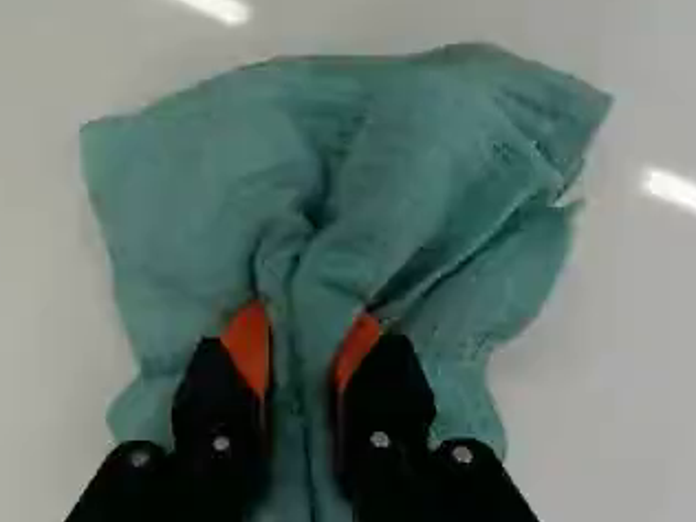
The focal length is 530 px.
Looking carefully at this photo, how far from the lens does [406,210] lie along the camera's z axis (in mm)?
157

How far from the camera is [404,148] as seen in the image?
0.524ft

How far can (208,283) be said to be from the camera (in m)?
0.17

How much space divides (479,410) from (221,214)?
0.10 m

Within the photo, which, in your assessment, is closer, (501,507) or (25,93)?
(501,507)

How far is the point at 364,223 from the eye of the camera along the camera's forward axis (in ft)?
0.51

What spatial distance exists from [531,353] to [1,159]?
21.8cm

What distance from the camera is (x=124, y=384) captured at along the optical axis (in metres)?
0.19

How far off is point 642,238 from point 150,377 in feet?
0.62

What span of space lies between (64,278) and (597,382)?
0.20 m

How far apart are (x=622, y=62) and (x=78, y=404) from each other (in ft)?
0.82

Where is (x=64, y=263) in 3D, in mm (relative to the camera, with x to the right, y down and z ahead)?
(-109, 1, 193)

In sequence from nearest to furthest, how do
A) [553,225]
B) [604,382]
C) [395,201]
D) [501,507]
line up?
[501,507] < [395,201] < [553,225] < [604,382]

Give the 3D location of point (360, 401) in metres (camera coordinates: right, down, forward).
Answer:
(0.002, 0.034, 0.130)

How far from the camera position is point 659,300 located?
0.691 ft

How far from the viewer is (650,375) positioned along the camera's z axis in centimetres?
20.7

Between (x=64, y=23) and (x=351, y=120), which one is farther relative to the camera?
(x=64, y=23)

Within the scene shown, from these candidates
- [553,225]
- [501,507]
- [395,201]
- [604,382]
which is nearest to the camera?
[501,507]

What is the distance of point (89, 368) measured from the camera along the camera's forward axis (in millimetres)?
188

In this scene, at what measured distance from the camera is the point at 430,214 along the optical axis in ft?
0.53

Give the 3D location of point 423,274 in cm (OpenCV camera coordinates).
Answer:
(2.3, 0.4, 16.7)

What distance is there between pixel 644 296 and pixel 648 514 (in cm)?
7.8
